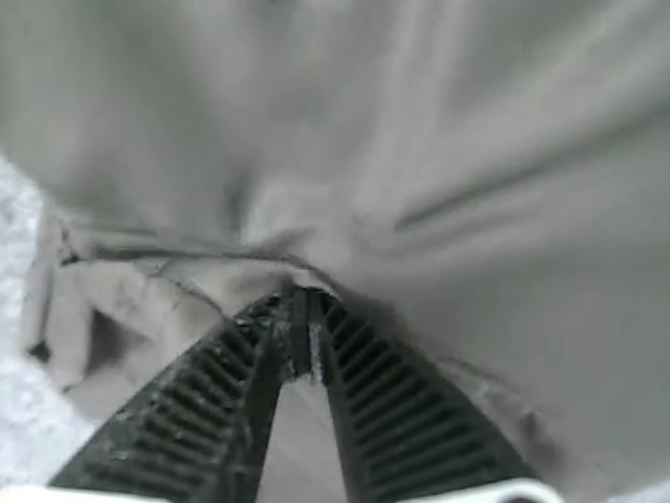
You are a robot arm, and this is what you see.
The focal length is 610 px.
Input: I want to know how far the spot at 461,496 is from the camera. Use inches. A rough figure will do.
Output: 3
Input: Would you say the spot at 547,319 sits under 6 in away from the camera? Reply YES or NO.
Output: YES
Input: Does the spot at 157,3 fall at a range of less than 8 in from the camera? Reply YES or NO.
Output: YES
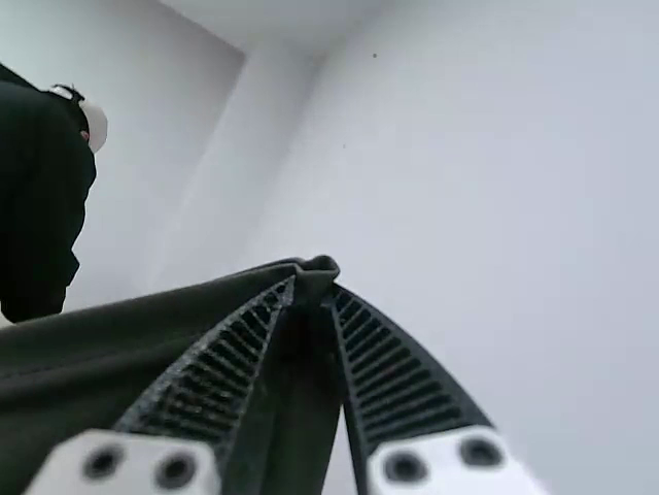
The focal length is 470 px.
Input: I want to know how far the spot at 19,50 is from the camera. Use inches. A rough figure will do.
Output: 45
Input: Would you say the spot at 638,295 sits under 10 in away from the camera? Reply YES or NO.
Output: NO
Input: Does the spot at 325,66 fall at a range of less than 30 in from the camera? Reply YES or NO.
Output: NO
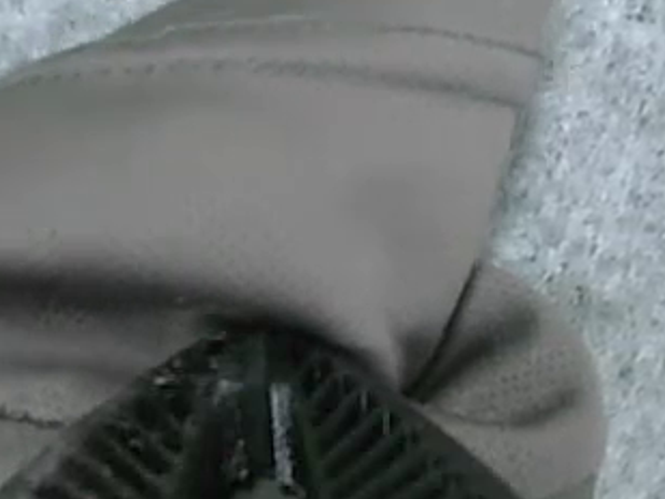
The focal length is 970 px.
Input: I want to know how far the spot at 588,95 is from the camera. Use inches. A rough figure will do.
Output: 6
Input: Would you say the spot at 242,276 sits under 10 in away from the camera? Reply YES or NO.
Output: YES
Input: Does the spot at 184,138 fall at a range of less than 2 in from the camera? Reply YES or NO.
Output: NO
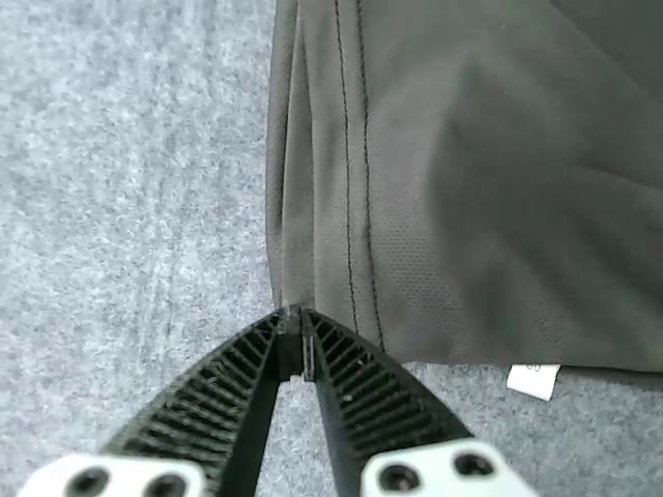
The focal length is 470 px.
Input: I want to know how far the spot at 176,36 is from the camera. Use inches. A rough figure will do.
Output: 6
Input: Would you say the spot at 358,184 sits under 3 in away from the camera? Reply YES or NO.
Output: NO
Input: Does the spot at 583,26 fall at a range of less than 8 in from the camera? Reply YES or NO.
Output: YES
